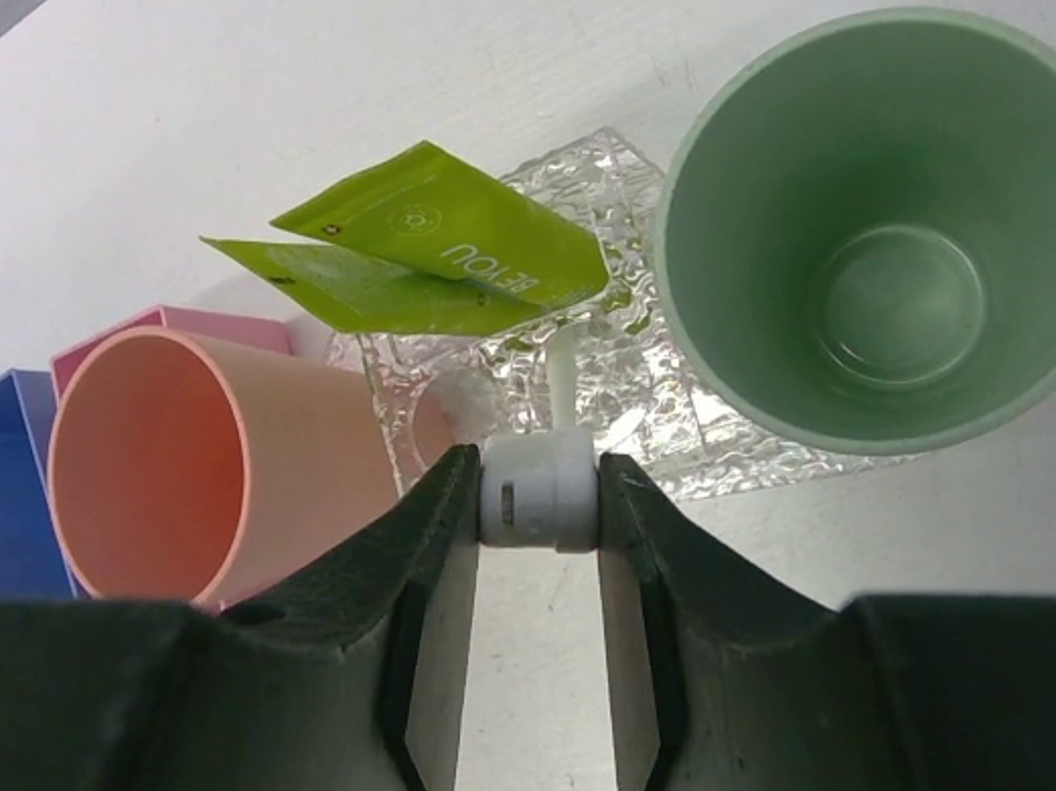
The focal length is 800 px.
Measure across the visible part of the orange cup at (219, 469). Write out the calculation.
Physical span ≈ 11.0 cm
Endpoints: (51, 454), (395, 485)
Span in the image = sqrt((395 - 51)^2 + (485 - 454)^2) = 345 px
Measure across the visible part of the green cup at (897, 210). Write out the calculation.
Physical span ≈ 8.5 cm
Endpoints: (897, 11), (897, 453)
Span in the image = 453 - 11 = 442 px
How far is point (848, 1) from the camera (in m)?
0.282
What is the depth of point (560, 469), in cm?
13.8
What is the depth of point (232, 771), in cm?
4.1
